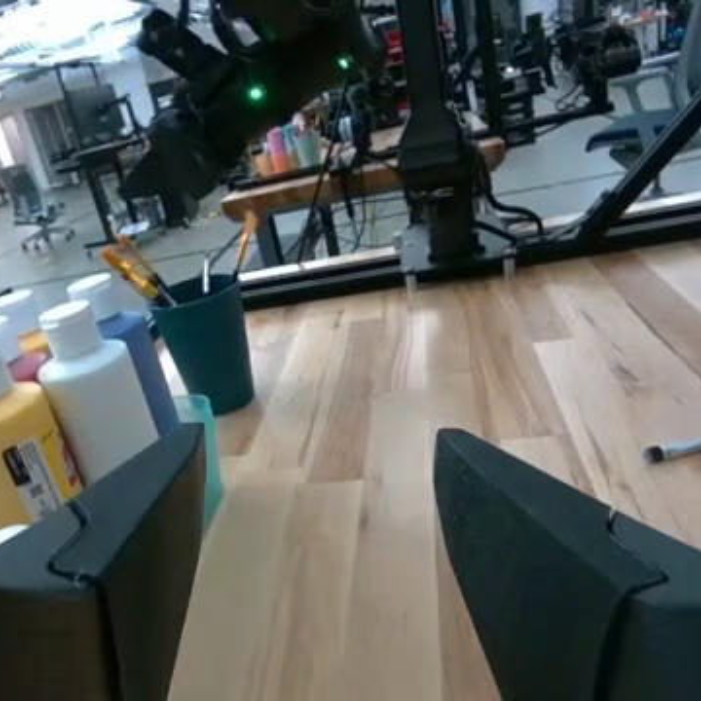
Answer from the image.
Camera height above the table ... 0.23 metres
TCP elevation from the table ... 0.16 metres
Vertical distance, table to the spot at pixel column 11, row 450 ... 0.11 metres
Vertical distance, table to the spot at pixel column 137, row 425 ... 0.08 metres
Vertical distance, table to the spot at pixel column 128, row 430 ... 0.08 metres
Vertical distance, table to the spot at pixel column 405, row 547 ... 0.00 metres
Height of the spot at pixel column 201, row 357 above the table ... 0.04 metres
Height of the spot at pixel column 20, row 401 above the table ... 0.12 metres
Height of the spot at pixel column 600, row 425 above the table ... 0.00 metres
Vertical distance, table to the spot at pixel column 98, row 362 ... 0.12 metres
